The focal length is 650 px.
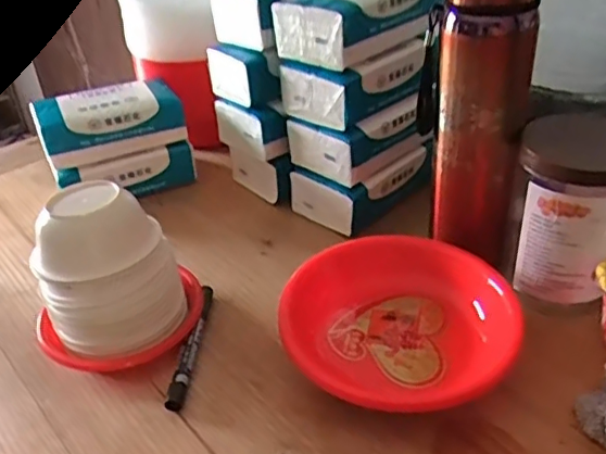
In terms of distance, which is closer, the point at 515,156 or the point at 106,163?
the point at 515,156

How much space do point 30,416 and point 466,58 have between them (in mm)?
449

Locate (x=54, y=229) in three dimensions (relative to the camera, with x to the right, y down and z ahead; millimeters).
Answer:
(-197, 2, 515)

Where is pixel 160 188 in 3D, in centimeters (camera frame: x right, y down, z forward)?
(-17.0, -4.6, 77.2)

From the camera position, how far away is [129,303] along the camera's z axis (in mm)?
535

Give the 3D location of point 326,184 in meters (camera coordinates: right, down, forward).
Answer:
(0.024, -0.044, 0.670)

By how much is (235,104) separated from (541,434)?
44.1 centimetres

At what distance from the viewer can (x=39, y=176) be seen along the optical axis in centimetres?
83.2

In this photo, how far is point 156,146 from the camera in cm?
75.3

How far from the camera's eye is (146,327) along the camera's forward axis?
55.1 centimetres

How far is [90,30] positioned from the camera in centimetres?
189.2

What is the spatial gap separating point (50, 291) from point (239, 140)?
28.2cm

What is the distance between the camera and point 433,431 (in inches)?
18.95

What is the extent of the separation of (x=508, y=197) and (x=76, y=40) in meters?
1.734

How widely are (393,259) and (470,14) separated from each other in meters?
0.212

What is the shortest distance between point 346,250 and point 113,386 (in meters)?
0.225

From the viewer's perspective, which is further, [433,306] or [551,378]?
[433,306]

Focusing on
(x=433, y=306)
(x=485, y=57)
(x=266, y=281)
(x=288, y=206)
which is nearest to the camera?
(x=485, y=57)

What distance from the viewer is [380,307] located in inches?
22.77

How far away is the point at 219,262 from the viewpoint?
2.154 ft

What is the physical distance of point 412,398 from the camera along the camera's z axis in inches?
18.02

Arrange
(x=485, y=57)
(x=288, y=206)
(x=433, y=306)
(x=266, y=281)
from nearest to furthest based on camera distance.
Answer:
(x=485, y=57) → (x=433, y=306) → (x=266, y=281) → (x=288, y=206)

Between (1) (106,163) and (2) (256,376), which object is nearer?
(2) (256,376)
